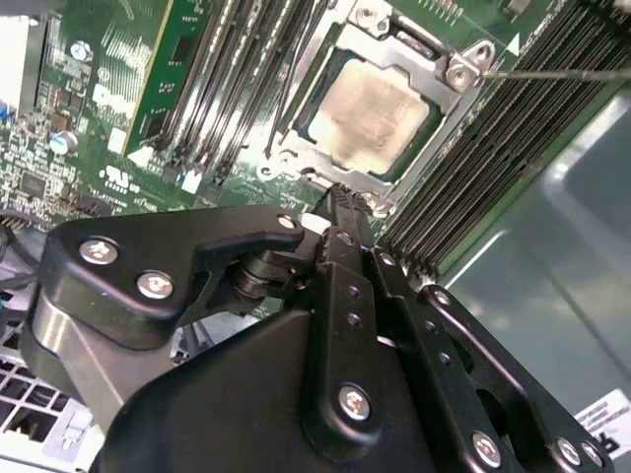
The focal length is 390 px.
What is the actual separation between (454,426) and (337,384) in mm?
22

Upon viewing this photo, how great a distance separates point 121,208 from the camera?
0.21 meters

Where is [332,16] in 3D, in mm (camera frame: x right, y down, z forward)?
(8, -87, 155)

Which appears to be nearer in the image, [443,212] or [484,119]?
[484,119]

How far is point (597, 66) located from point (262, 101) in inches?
5.63

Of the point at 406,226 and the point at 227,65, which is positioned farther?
the point at 406,226

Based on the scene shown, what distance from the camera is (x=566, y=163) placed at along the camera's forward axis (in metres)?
0.18

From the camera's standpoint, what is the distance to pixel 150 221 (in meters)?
0.08

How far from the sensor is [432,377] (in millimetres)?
77

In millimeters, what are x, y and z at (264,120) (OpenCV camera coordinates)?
(-22, -52, 178)

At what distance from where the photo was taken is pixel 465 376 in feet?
0.27

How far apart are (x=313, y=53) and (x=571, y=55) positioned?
0.11 metres

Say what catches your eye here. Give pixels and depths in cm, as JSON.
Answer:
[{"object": "cpu cover", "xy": [446, 88], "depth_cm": 16.5}]

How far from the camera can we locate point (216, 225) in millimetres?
96

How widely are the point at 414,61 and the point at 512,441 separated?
0.454 feet

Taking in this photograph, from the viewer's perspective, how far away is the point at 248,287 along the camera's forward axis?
108 millimetres

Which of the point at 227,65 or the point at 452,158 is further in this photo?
the point at 452,158

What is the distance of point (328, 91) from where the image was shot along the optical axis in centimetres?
16.5
